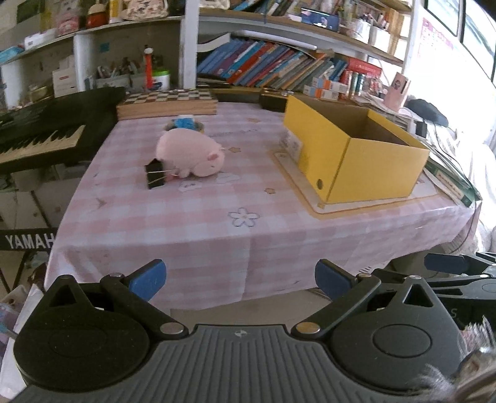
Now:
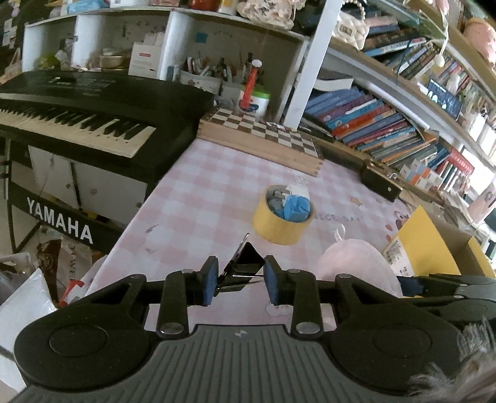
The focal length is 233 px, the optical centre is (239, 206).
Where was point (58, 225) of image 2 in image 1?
[38, 245]
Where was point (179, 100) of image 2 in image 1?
[98, 100]
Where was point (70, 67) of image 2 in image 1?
[7, 110]
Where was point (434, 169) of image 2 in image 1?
[337, 80]
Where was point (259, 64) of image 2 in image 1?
[151, 50]
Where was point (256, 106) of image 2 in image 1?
[160, 83]
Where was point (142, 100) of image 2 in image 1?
[71, 110]
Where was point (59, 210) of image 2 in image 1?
[34, 232]
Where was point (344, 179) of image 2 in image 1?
[244, 110]
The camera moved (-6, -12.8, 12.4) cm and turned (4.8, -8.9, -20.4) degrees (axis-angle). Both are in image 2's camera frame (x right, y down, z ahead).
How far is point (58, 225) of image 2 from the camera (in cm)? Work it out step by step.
Match in image 1: (38, 245)
Lens distortion: too large to triangulate
Estimated depth ≈ 67.2 cm
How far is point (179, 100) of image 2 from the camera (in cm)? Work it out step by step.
Match in image 1: (98, 100)
Lens distortion: too large to triangulate
Estimated depth ≈ 50.9 cm
